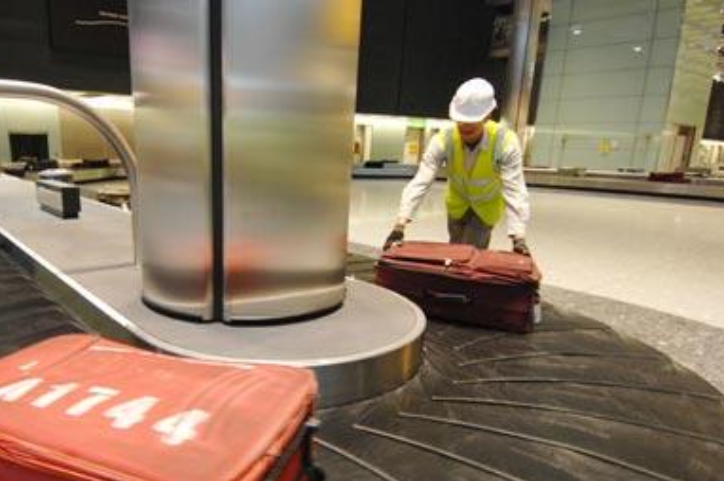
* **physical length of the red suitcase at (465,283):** 0.7 m
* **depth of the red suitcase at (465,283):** 2.7 m
